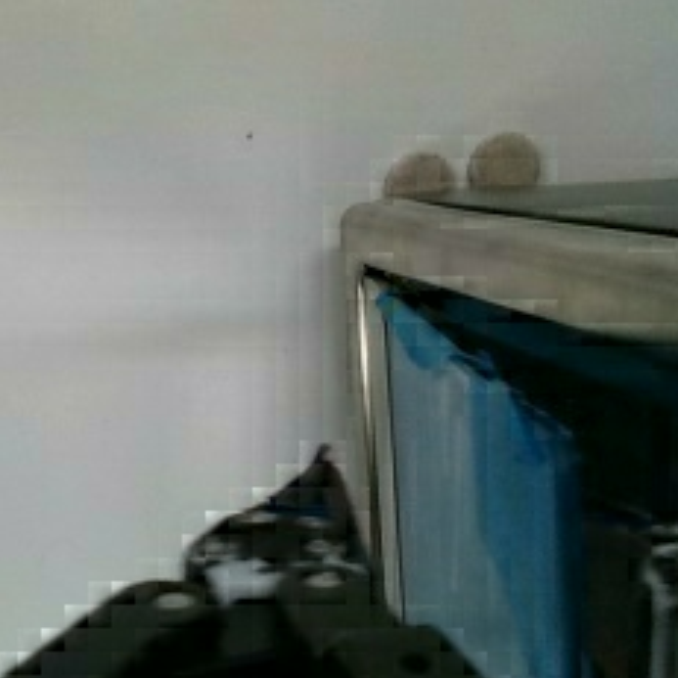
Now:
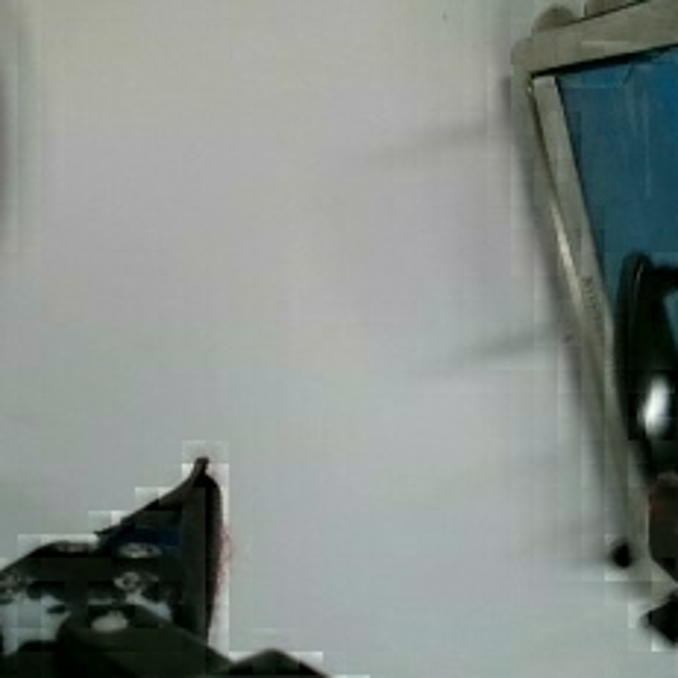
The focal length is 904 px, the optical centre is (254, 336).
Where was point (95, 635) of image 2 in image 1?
on the gripper
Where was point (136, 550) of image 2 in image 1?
on the gripper
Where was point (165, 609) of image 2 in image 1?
on the gripper
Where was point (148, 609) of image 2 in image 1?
on the gripper
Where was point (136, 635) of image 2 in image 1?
on the gripper
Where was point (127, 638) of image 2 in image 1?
on the gripper
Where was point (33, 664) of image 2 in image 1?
on the gripper
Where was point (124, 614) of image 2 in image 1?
on the gripper
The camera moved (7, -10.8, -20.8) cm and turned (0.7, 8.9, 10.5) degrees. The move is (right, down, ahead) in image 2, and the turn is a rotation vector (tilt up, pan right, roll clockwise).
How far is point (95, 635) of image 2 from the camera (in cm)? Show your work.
Same point in image 1: it moves with the camera, so can't triangulate
Estimated depth ≈ 9.9 cm
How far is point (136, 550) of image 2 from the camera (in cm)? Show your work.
Same point in image 1: it moves with the camera, so can't triangulate
Estimated depth ≈ 12.3 cm
